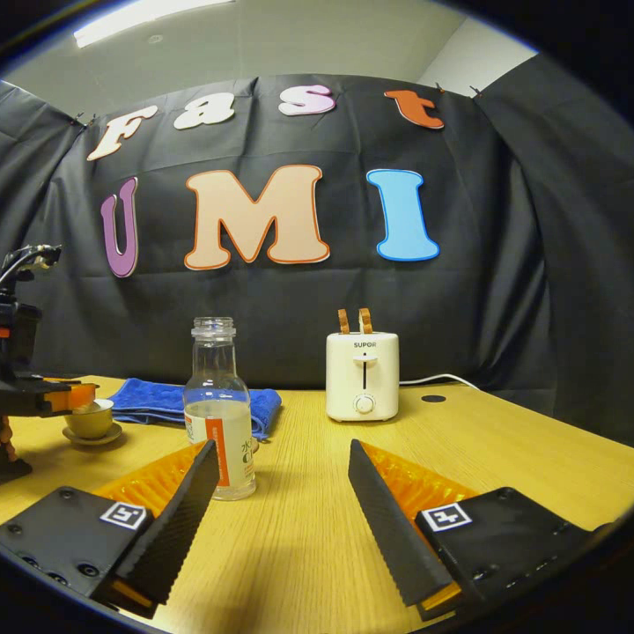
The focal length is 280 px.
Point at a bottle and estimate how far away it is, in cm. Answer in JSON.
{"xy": [217, 397], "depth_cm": 22.8}
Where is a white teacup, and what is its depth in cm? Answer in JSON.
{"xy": [88, 419], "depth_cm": 28.8}
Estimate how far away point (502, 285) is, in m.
0.595
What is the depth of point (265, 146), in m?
0.686
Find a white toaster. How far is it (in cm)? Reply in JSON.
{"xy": [362, 353], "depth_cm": 44.5}
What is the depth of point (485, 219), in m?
0.602
